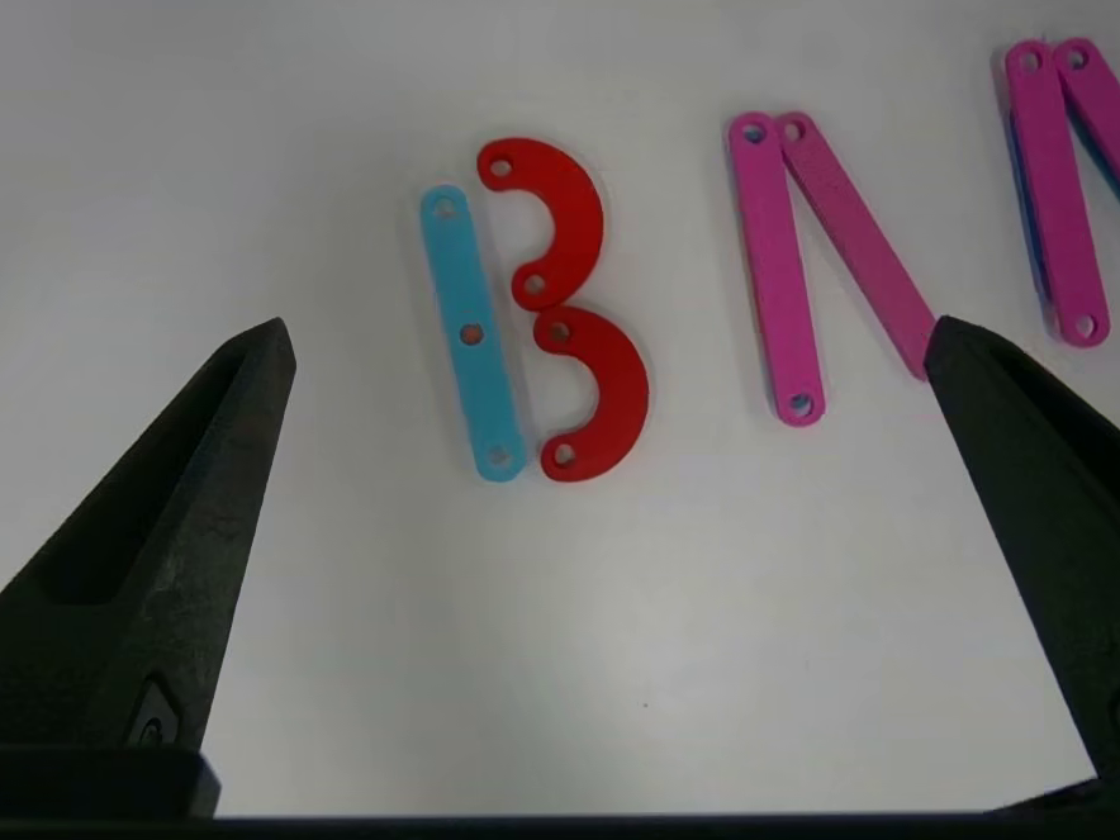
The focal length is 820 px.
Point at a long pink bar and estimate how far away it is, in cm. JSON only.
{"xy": [1056, 198], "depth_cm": 33.7}
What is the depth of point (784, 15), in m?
0.35
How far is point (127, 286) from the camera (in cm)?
33.4
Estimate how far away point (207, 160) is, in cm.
33.7
